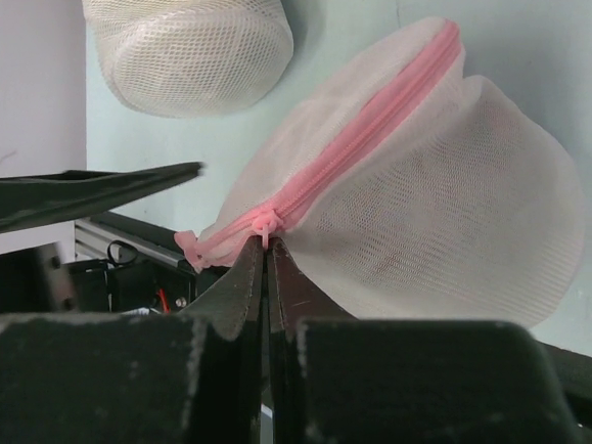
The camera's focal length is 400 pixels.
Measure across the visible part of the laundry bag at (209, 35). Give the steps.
Physical span ~ 16.4 cm
Edges: (94, 35), (291, 35)
Apparent span = 291 - 94 = 197 px
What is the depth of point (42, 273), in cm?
18.9
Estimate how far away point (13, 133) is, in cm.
68.7
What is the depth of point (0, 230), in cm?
13.6
